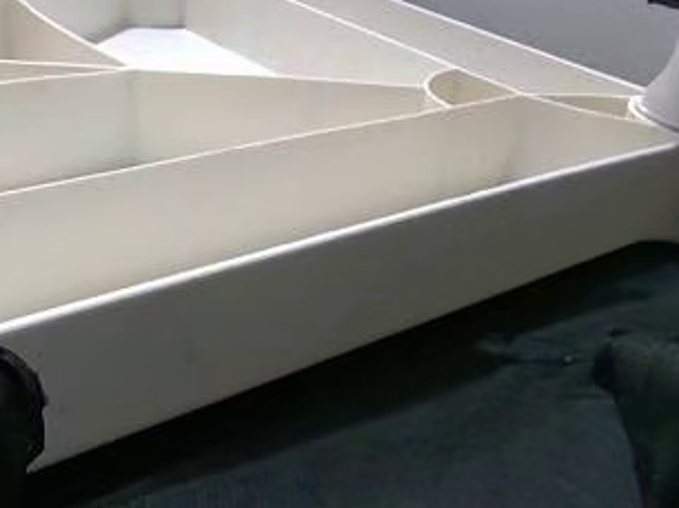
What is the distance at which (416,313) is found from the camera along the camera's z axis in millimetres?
229

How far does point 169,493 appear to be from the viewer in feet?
0.604

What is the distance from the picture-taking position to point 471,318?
0.264m

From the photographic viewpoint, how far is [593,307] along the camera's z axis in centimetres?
28.1

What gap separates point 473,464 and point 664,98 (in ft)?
0.512

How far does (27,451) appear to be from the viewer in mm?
92

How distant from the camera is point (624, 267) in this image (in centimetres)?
30.8

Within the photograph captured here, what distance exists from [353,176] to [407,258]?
0.050 metres

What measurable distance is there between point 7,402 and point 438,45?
0.313 m

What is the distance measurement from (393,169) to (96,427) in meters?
0.120

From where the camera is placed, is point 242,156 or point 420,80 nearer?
point 242,156

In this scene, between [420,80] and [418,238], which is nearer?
[418,238]

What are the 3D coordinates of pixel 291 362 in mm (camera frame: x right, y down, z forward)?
(-11, 25, 206)

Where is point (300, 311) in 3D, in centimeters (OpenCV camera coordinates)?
(-0.9, 1.3, 19.7)

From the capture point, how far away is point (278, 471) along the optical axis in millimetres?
196

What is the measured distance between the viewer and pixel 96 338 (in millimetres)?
166

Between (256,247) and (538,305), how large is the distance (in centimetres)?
9.4

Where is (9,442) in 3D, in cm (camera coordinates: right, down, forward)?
(-3.2, 1.9, 8.6)

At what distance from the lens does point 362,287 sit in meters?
0.202

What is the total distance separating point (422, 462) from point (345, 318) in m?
0.037
